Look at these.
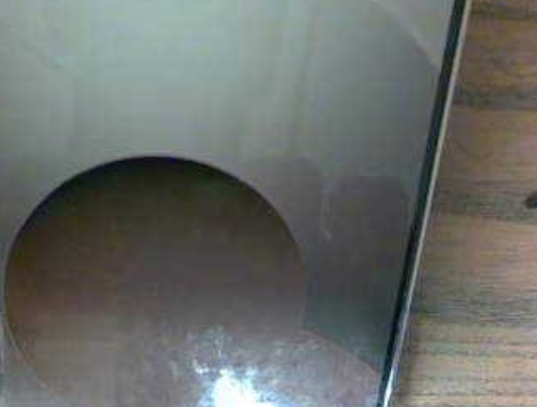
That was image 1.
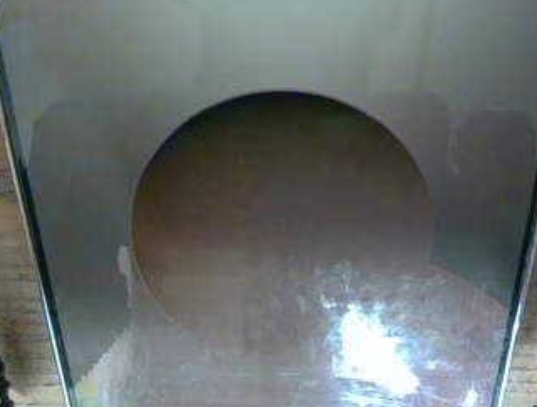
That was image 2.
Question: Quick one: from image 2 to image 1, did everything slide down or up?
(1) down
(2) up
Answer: 1

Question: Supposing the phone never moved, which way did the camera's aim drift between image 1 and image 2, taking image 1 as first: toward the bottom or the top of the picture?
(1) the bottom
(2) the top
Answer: 1

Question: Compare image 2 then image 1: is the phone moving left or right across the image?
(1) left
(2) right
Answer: 1

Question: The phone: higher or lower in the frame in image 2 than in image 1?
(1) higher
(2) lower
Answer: 1

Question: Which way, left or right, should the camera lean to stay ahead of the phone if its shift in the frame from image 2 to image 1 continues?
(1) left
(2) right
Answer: 1

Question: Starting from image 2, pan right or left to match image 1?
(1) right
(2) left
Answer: 1

